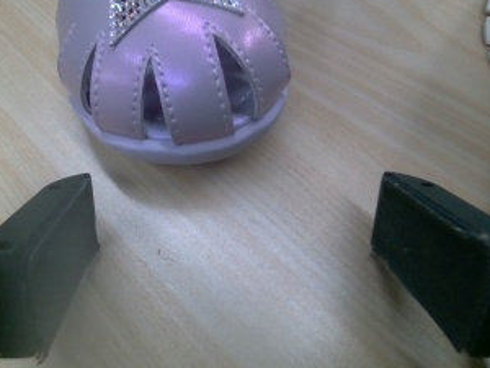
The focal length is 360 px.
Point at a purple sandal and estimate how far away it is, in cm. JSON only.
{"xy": [173, 61], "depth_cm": 8.6}
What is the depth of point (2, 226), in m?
0.067
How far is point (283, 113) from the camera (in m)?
0.125
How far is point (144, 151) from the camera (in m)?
0.096
